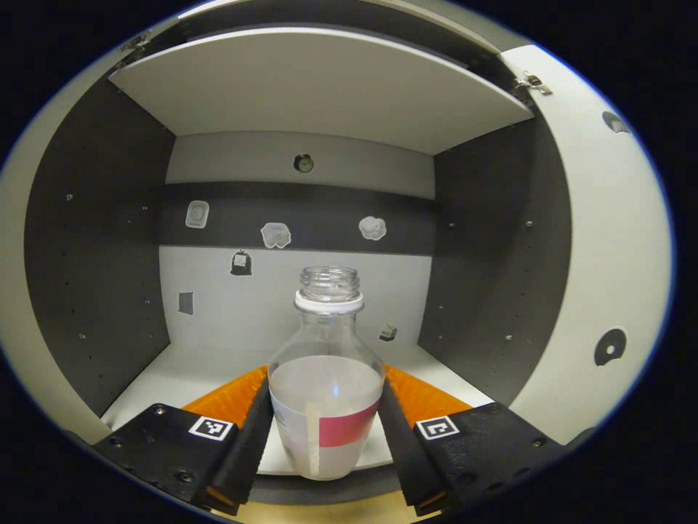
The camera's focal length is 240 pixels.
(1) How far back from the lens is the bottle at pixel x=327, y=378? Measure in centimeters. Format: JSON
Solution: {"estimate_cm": 9.3}
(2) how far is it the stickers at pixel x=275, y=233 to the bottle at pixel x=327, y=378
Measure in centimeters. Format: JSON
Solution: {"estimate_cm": 28.3}
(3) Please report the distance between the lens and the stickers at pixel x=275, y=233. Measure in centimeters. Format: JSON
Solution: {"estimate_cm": 33.4}
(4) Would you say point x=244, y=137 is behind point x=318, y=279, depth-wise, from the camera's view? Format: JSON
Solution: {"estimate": true}
